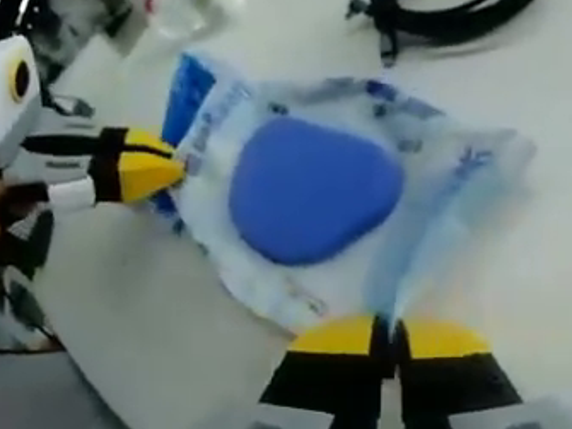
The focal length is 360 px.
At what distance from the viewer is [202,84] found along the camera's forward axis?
0.279 metres

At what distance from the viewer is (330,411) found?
71 millimetres

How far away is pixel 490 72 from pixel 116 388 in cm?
33.6

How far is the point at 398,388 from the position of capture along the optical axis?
0.405ft

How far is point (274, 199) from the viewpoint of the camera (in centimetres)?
18.6

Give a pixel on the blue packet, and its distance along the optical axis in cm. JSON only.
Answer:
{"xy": [188, 96], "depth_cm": 27.5}

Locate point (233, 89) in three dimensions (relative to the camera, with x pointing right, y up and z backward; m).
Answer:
(-0.041, 0.086, -0.247)

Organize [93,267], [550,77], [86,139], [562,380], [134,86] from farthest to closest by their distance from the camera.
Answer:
1. [134,86]
2. [93,267]
3. [86,139]
4. [550,77]
5. [562,380]

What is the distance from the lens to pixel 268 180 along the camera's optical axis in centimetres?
19.4

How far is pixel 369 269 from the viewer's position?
13.9 cm

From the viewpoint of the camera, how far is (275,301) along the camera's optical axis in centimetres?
16.4

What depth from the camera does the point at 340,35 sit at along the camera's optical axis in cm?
23.1

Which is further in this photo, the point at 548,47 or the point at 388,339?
the point at 548,47

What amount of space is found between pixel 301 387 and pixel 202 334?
0.452ft

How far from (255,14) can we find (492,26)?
0.264 meters

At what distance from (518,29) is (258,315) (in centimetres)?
20.1

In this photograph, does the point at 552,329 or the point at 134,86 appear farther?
the point at 134,86

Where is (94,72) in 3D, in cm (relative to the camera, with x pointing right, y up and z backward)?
(-116.7, 73.3, -179.3)
